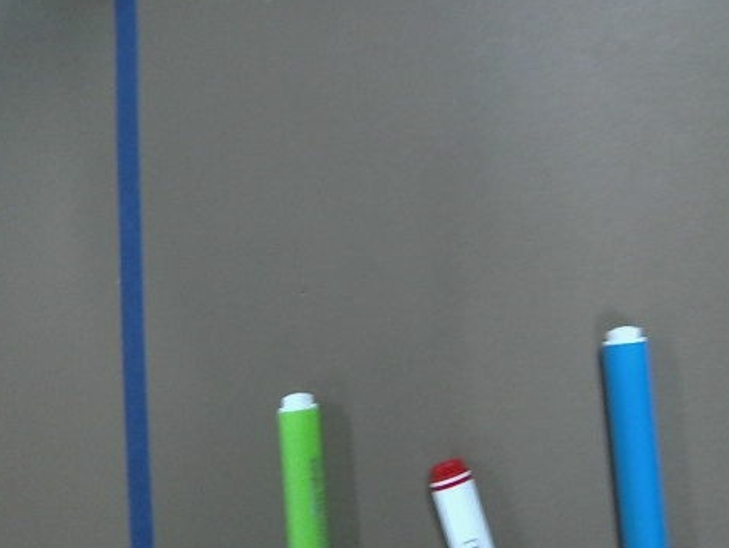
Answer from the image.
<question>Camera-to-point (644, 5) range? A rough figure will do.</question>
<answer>about 28 centimeters</answer>
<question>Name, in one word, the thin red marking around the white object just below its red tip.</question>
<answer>Stripe</answer>
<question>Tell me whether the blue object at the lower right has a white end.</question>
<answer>Yes, the blue object has a white end.</answer>
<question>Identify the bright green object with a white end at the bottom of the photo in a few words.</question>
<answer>A green marker pen</answer>
